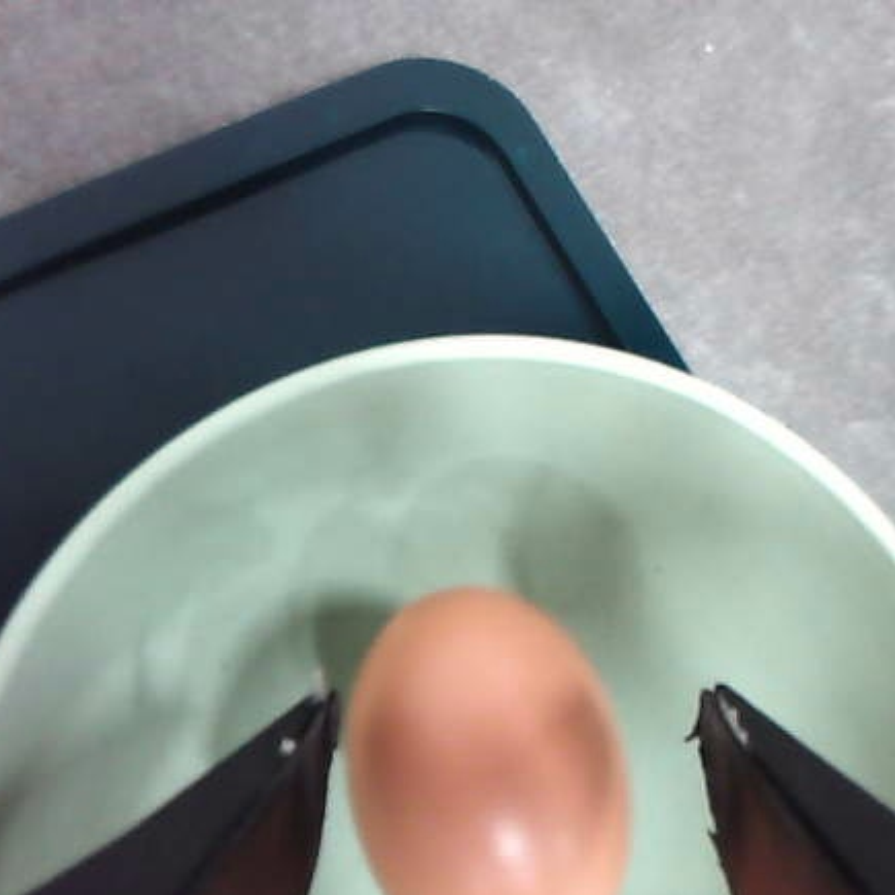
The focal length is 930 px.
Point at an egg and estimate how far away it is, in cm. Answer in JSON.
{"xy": [488, 778], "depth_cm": 12.1}
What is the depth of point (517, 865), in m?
0.118
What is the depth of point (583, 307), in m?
0.200
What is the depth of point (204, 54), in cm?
20.3
